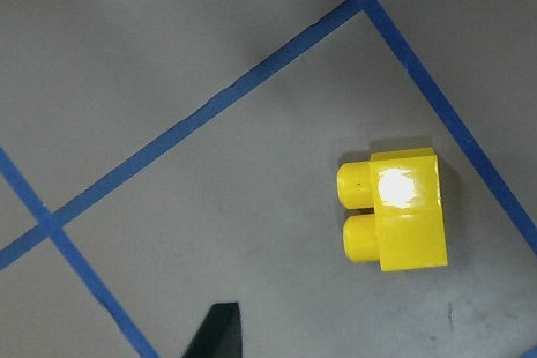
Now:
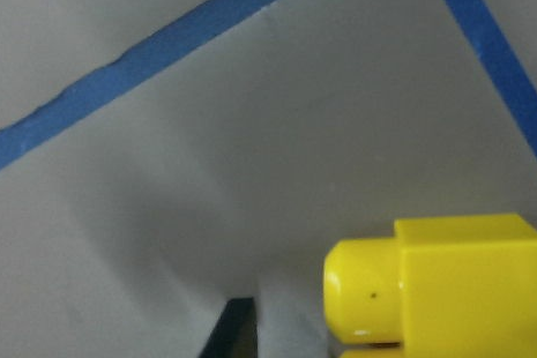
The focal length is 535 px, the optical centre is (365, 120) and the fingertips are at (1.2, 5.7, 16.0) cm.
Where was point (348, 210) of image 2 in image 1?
[347, 150]
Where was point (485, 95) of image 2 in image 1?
[412, 89]
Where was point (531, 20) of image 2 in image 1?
[432, 51]
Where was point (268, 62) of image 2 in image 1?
[304, 80]
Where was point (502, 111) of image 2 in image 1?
[421, 97]
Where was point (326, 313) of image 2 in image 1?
[338, 197]
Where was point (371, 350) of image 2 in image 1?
[360, 215]
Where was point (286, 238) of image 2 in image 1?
[319, 165]
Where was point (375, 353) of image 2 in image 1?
[363, 214]
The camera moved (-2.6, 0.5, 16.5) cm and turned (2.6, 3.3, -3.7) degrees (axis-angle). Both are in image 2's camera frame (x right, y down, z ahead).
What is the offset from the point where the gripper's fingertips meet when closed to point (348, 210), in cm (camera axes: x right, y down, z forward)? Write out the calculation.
Match in image 1: (347, 150)
Lens distortion: small
Without the rotation = (347, 150) rotated by (-2.6, -3.3, 3.7) degrees = (313, 172)
Disparity in y = 172 - 210 = -38 px
Pixels from centre = 172 - 120 = 52 px
Depth = (focal length * move down - pixels from centre * move ahead) / disparity = (535 * 0.5 - 52 * 16.5) / (-38) = (267.5 - 858) / (-38) = -590.5 / (-38) = 15.5 cm
Right of the camera = (x - centre x) * depth / focal length = (348 - 365) * 15.5 / 535 = -0.5 cm
Down from the camera = (y - centre y) * depth / focal length = (210 - 120) * 15.5 / 535 = 2.6 cm
From the fingertips = (right, down, depth) - fingertips = (-0.5, 2.6, 15.5) - (1.2, 5.7, 16.0) = (-1.7, -3.1, -0.5) cm
Is that point where the fingertips would close? no
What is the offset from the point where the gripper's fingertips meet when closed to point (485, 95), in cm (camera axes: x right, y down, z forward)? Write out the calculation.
Match in image 1: (412, 89)
Lens distortion: small
Without the rotation = (412, 89) rotated by (-2.6, -3.3, 3.7) degrees = (382, 115)
Disparity in x = 382 - 485 = -103 px
Pixels from centre = 382 - 365 = 17 px
Depth = (focal length * move right - pixels from centre * move ahead) / disparity = (535 * (-2.6) - 17 * 16.5) / (-103) = (-1391 - 280.5) / (-103) = -1671.5 / (-103) = 16.2 cm
Right of the camera = (x - centre x) * depth / focal length = (485 - 365) * 16.2 / 535 = 3.6 cm
Down from the camera = (y - centre y) * depth / focal length = (95 - 120) * 16.2 / 535 = -0.8 cm
From the fingertips = (right, down, depth) - fingertips = (3.6, -0.8, 16.2) - (1.2, 5.7, 16.0) = (2.4, -6.5, 0.2) cm
Is that point where the fingertips would close? no
